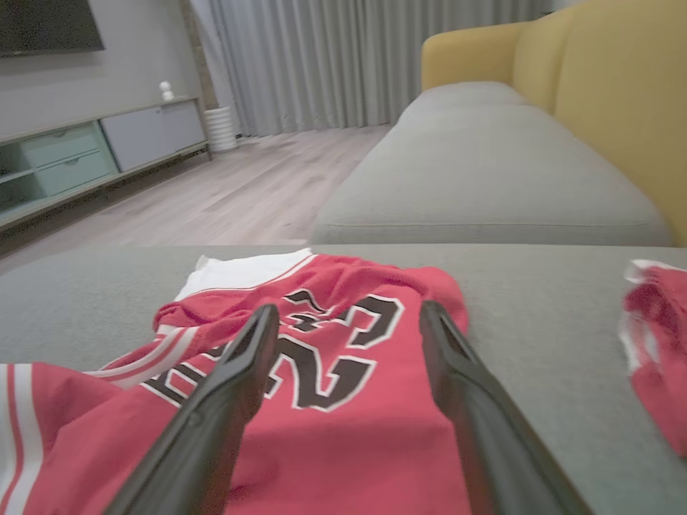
Query: How far back from the lens is the garment at 330,400? Answer in a sentence.
Result: The range from the camera to the garment at 330,400 is 17.9 centimeters.
Query: Please report the distance between the lens and the spot at 209,55. Answer in a sentence.
Result: The spot at 209,55 sits 332.4 centimeters from the camera.
Query: The spot at 204,84 — depth? Answer in a sentence.
Result: The spot at 204,84 is at a depth of 314.6 centimeters.
